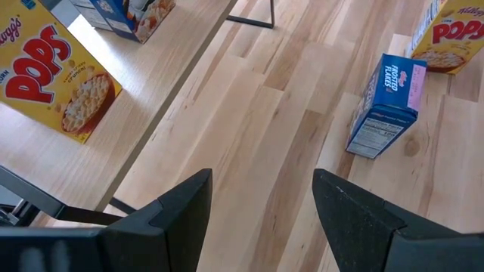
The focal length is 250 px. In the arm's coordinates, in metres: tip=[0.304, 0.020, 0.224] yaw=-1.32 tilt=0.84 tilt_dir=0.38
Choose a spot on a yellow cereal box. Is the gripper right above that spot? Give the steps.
Yellow cereal box: pixel (59, 88)
Going straight down, the gripper lands at: (280, 236)
Gap right in the picture ≈ -0.169 m
Gap up in the picture ≈ 0.097 m
Picture right, in the arm's axes = (cos(yaw), sin(yaw)) = (cos(-1.32), sin(-1.32)) = (0.248, -0.969)
Picture up, in the arm's axes = (-sin(yaw), cos(yaw)) = (0.969, 0.248)
Move = gap right × picture right + gap up × picture up = -0.169 × (0.248, -0.969) + 0.097 × (0.969, 0.248) = (0.052, 0.188) m
Target = tip + move = (0.304, 0.020) + (0.052, 0.188) = (0.356, 0.208) m
Length of the move = √(0.052² + 0.188²) = 0.195 m
Lined up (within 0.02 m)? 0.195 ≥ 0.02, so no
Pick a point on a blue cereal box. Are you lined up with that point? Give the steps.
Blue cereal box: pixel (387, 110)
Going straight down, the gripper lands at: (280, 236)
Gap right in the picture ≈ 0.113 m
Gap up in the picture ≈ 0.098 m
Picture right, in the arm's axes = (cos(yaw), sin(yaw)) = (cos(-1.32), sin(-1.32)) = (0.248, -0.969)
Picture up, in the arm's axes = (-sin(yaw), cos(yaw)) = (0.969, 0.248)
Move = gap right × picture right + gap up × picture up = 0.113 × (0.248, -0.969) + 0.098 × (0.969, 0.248) = (0.123, -0.085) m
Target = tip + move = (0.304, 0.020) + (0.123, -0.085) = (0.427, -0.065) m
Length of the move = √(0.123² + (-0.085)²) = 0.150 m
Lined up (within 0.02 m)? 0.150 ≥ 0.02, so no
